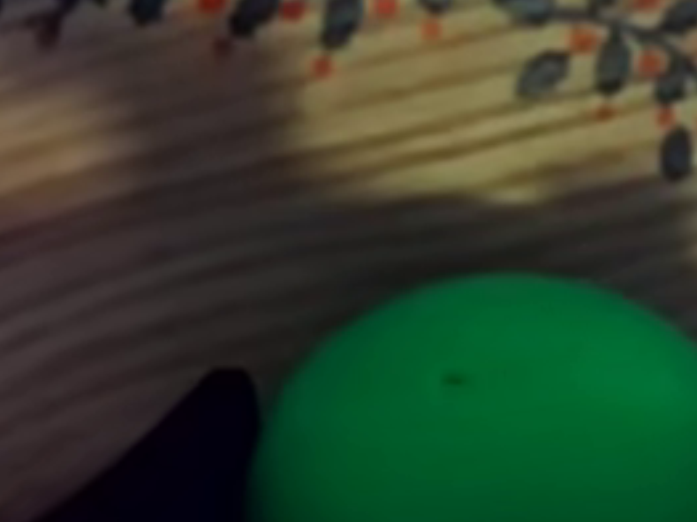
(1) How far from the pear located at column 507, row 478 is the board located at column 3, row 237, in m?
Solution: about 0.080 metres
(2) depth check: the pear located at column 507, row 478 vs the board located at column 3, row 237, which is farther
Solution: the board
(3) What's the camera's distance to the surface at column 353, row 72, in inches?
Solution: about 5.5 inches
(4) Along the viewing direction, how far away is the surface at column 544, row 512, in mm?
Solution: about 110 millimetres
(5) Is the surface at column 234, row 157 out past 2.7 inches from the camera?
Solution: yep
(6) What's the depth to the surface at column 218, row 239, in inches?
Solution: about 5.8 inches
